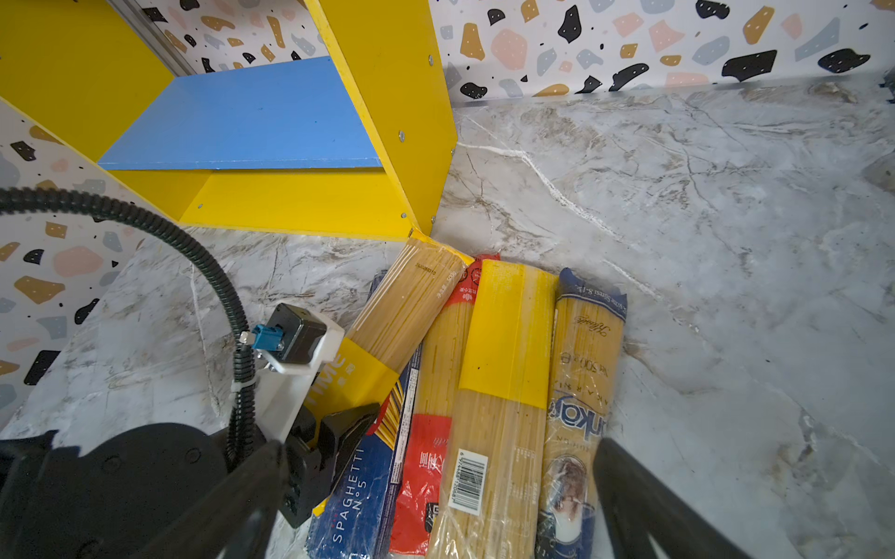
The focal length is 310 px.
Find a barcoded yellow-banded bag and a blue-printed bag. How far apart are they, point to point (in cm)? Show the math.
Barcoded yellow-banded bag: pixel (504, 339), depth ≈ 30.4 cm
Blue-printed bag: pixel (581, 387), depth ≈ 27.5 cm
Offset in the image plane ≈ 7.0 cm
Depth offset = 30.4 - 27.5 = 2.9 cm
Distance = sqrt(offset in the image plane^2 + depth offset^2) = sqrt(7.0^2 + 2.9^2) = 7.6 cm
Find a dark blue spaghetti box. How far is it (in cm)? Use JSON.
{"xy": [358, 488], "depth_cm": 28.3}
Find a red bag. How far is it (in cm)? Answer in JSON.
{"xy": [431, 465], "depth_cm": 27.7}
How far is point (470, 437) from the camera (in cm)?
26.4
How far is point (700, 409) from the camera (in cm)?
27.7
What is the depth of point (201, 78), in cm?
53.0
